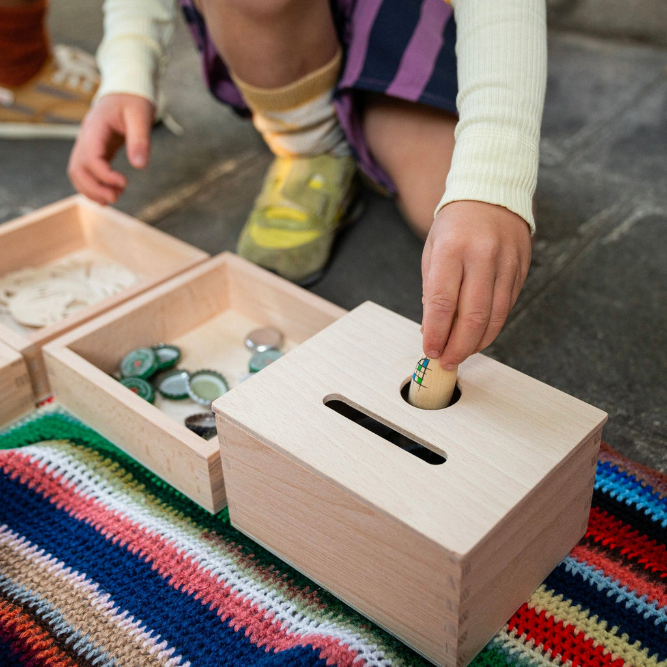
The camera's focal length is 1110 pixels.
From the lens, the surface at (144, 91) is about 99.1 cm away.
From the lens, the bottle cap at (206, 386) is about 86.7 cm away.
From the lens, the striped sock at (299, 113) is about 101.7 cm away.
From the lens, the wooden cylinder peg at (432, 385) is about 70.1 cm away.
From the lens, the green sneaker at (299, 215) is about 103.5 cm away.
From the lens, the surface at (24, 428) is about 84.1 cm away.
